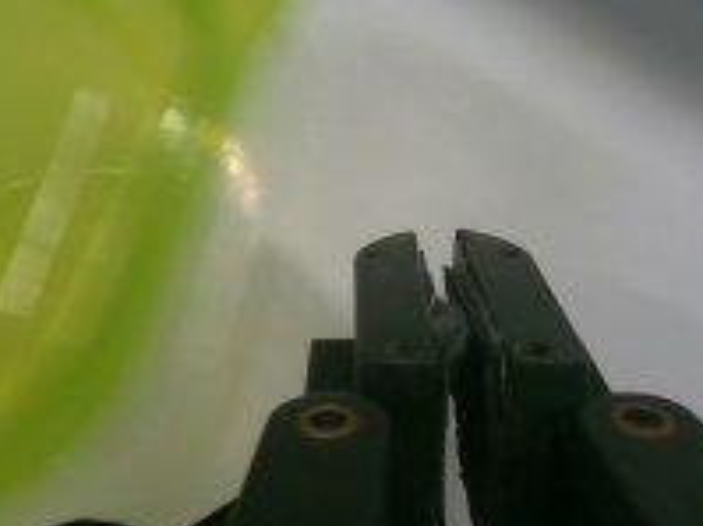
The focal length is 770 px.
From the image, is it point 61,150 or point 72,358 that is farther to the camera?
point 61,150

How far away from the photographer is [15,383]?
0.434 ft

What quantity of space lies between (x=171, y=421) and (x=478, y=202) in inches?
2.70

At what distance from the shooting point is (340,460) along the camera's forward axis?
6.6 centimetres

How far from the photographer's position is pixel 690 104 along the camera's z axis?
0.144 m

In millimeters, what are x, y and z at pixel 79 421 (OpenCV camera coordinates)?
(-45, 27, 129)

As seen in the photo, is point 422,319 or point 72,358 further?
point 72,358

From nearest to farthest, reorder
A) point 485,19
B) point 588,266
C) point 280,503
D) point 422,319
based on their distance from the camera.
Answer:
point 280,503 < point 422,319 < point 588,266 < point 485,19

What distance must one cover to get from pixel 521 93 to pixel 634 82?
0.071ft

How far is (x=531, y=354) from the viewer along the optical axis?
0.257ft

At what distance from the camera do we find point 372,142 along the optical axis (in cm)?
15.3

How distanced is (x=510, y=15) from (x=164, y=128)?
77 mm

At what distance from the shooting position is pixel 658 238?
0.134 meters

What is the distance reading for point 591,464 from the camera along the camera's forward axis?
0.068 metres

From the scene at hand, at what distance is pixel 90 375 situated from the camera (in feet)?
0.445

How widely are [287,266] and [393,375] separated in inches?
2.77

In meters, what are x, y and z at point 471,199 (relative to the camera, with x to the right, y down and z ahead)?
(0.023, -0.012, 0.144)

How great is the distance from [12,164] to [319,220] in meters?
0.071

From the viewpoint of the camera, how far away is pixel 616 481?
0.207ft

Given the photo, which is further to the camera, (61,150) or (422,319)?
(61,150)

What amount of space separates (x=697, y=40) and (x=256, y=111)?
0.296ft

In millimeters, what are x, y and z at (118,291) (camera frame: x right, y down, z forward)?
(-43, 5, 144)

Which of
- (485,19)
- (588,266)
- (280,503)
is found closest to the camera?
(280,503)
